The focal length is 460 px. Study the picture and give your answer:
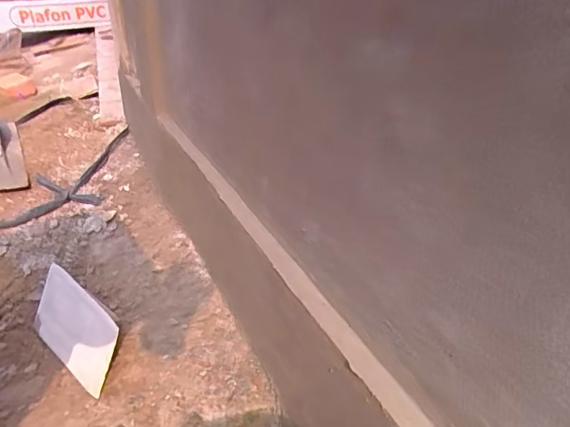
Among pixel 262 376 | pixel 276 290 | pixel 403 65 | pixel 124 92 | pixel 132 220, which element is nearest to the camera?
pixel 403 65

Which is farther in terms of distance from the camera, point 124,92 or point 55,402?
point 124,92

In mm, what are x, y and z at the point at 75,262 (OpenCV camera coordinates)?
(-296, 70, 652)

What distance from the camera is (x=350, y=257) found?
0.302 meters

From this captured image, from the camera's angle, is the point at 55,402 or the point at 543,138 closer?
the point at 543,138

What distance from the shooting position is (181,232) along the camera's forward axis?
2.201 ft

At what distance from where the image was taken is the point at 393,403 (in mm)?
268

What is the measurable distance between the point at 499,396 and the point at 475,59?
0.481 feet

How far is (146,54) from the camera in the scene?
68.3 cm

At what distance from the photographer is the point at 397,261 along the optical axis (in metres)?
0.258

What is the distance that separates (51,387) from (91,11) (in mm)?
1605

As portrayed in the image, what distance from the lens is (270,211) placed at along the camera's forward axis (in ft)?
1.365

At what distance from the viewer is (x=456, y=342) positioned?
22.6 cm

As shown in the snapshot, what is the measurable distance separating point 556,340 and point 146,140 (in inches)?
28.22

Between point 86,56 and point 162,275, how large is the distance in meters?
1.219

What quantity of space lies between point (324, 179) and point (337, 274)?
6.8cm

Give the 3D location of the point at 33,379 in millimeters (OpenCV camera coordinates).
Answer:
(-271, 179, 496)

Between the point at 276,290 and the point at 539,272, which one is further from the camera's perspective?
the point at 276,290

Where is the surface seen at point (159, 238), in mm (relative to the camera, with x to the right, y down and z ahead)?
(-183, 36, 669)

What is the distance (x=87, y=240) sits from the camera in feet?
2.265

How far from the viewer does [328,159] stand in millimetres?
323

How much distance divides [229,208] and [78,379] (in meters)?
0.242

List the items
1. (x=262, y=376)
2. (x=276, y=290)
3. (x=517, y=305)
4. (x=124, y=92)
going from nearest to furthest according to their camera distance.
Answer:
(x=517, y=305) < (x=276, y=290) < (x=262, y=376) < (x=124, y=92)
